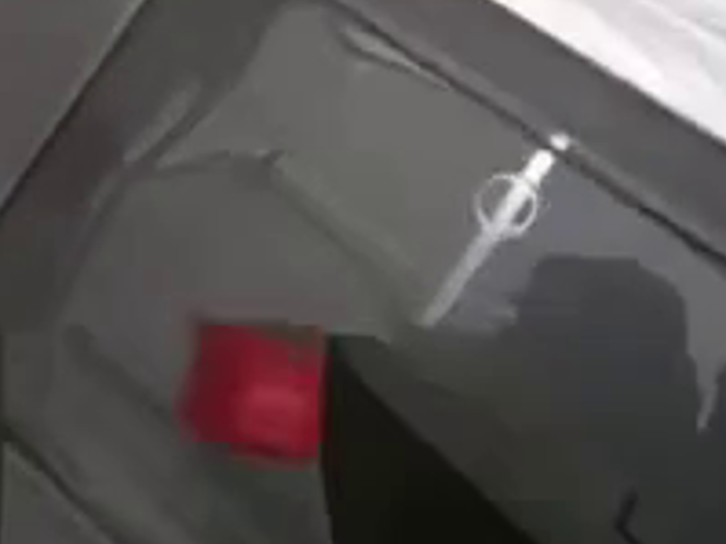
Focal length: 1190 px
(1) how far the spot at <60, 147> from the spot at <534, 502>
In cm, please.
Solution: I get 19.6 centimeters.
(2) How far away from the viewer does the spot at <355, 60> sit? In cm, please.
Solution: Close to 24.6 centimeters.
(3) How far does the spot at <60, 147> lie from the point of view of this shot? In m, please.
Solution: Somewhere near 0.256 meters.
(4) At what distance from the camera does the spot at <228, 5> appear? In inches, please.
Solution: It's about 9.9 inches away.
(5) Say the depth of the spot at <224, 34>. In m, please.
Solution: The camera is 0.250 meters from the spot at <224, 34>.
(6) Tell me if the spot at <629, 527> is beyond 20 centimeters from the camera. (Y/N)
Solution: N.
